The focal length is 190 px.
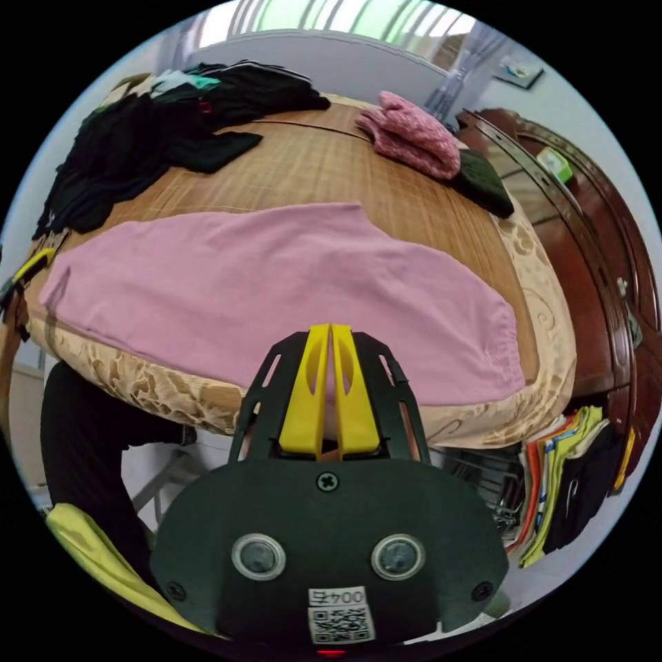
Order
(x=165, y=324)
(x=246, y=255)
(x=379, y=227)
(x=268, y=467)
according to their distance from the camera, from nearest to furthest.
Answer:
(x=268, y=467)
(x=165, y=324)
(x=246, y=255)
(x=379, y=227)

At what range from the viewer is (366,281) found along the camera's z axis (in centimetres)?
21.3

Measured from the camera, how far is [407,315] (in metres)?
0.219

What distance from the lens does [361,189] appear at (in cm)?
29.8

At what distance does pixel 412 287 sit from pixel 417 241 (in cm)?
12.5

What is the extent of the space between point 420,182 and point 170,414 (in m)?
0.671

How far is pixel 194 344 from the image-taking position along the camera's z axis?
0.162m

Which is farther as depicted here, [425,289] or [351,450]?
[425,289]

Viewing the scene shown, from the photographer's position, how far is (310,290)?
20.1 centimetres

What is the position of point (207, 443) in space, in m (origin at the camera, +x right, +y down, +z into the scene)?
(-0.459, 0.400, 0.547)

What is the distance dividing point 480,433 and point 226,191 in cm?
62.3

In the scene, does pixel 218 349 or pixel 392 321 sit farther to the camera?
pixel 392 321

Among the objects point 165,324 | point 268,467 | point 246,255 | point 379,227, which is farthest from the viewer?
point 379,227

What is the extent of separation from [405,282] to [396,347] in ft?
0.282

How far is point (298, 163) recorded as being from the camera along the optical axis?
288mm

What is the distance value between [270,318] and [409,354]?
0.157 m

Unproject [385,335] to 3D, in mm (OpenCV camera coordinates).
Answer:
(59, 1, 210)

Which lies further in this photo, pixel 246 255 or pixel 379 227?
pixel 379 227

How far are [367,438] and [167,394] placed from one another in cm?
21.7

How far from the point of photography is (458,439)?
0.282 meters

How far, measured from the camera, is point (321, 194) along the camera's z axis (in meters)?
0.271

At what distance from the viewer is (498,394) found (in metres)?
0.217

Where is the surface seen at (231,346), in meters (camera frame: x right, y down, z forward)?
(-0.099, 0.012, 0.171)
